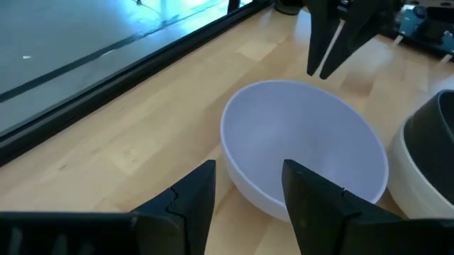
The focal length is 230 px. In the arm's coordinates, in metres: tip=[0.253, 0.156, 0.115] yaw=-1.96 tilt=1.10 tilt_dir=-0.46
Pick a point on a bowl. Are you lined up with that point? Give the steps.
Bowl: pixel (287, 121)
Spot straight below the gripper: (218, 248)
Offset right in the picture: about 0.074 m
Offset up in the picture: about 0.135 m
Picture right, in the arm's axes = (cos(yaw), sin(yaw)) = (cos(-1.96), sin(-1.96)) = (-0.379, -0.925)
Picture up, in the arm's axes = (-sin(yaw), cos(yaw)) = (0.925, -0.379)
Move = offset right * picture right + offset up * picture up = 0.074 * (-0.379, -0.925) + 0.135 * (0.925, -0.379) = (0.097, -0.120) m
Target = tip + move = (0.253, 0.156) + (0.097, -0.120) = (0.350, 0.036) m
Distance to move = sqrt(0.097^2 + (-0.120)^2) = 0.154 m
Lined up (within 0.02 m)? 0.154 >= 0.02, so no
